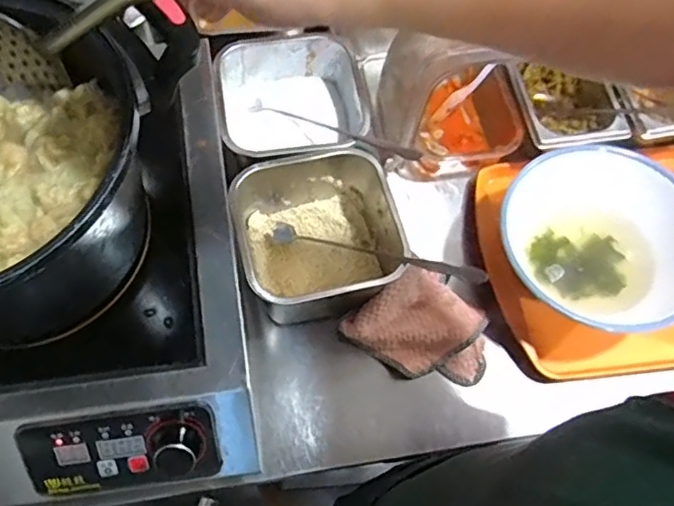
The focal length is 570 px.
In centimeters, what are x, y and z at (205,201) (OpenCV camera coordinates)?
(-12.8, -4.6, 53.6)

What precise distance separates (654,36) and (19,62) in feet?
1.472

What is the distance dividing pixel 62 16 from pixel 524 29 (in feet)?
1.075

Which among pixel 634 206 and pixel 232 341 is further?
pixel 634 206

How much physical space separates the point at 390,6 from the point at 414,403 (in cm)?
40.7

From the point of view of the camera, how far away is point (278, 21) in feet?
0.968

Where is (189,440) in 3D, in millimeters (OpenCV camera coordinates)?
(-125, 156, 447)

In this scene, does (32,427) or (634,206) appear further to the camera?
(634,206)

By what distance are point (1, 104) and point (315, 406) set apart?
39.4cm

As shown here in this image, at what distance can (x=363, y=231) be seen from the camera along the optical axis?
0.619 m

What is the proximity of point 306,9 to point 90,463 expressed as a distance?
0.381 m

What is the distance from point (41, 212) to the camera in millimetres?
398

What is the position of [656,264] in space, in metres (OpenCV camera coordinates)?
(0.309, 0.017, 0.610)

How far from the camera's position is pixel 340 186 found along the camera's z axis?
629 millimetres

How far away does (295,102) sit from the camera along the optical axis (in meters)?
0.679

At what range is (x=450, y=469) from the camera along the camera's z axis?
370mm

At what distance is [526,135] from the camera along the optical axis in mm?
690

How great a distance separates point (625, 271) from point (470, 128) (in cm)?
24.5

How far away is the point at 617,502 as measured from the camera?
0.235 metres

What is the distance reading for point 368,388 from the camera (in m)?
0.589
